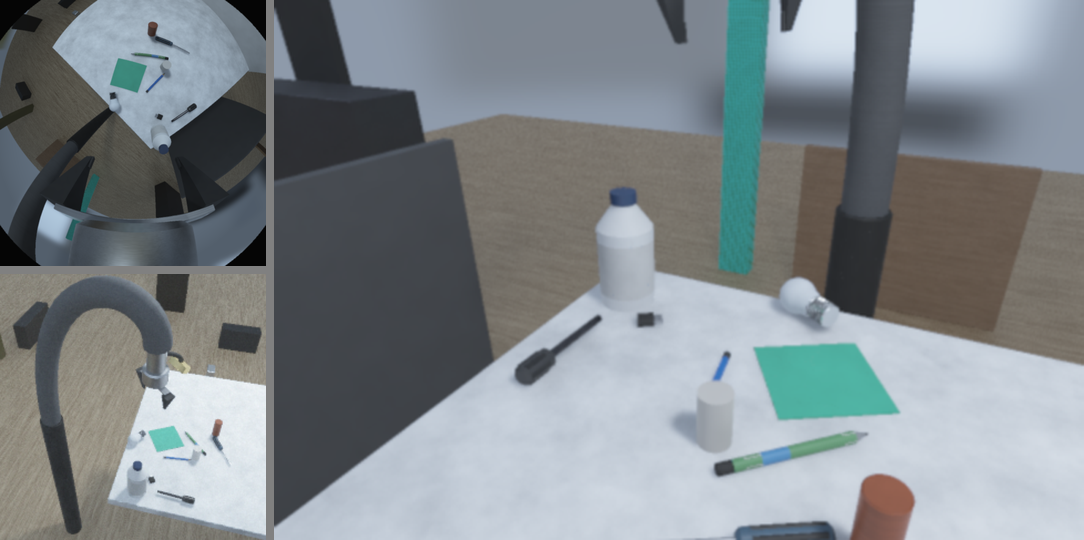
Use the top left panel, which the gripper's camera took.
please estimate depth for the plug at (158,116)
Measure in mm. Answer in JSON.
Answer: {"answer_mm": 371}
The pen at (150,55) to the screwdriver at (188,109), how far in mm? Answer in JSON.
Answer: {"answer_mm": 241}
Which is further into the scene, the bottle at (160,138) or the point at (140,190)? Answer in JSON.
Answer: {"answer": "point at (140,190)"}
